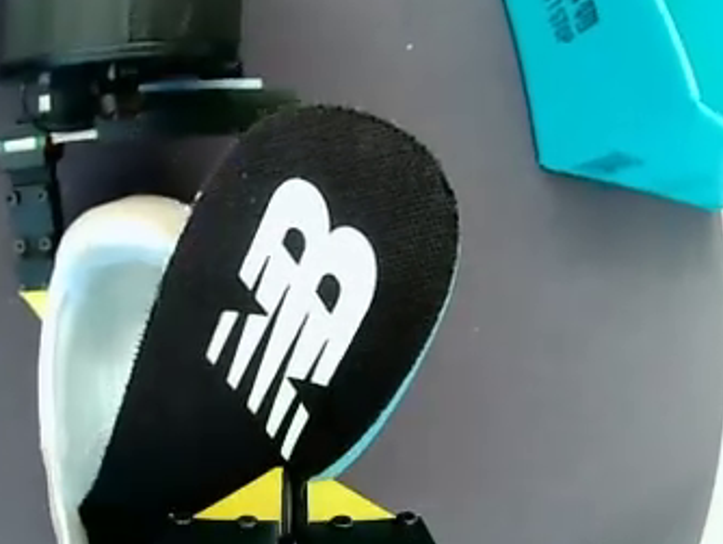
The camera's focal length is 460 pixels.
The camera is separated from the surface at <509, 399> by 288 mm.
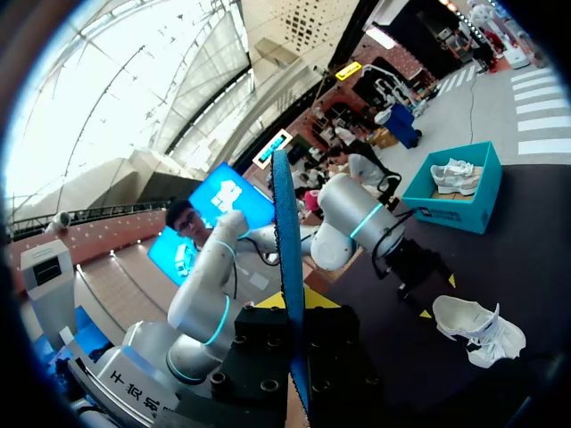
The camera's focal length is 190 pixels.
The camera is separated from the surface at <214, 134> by 5345 mm.
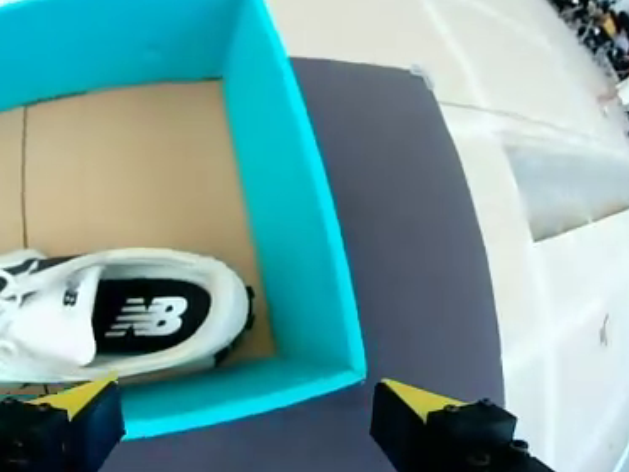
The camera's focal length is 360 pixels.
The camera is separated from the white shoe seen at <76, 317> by 154 mm.
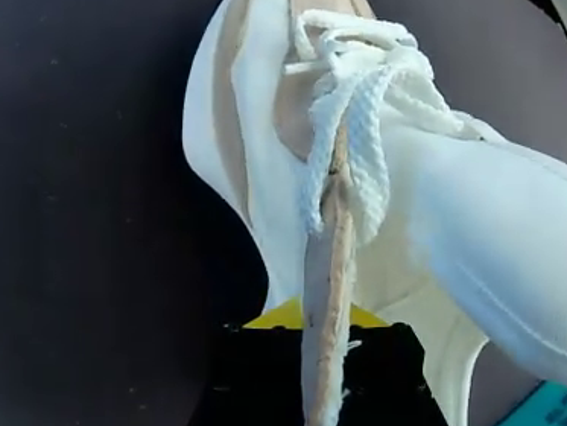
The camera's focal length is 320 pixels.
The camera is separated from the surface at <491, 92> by 289 mm.
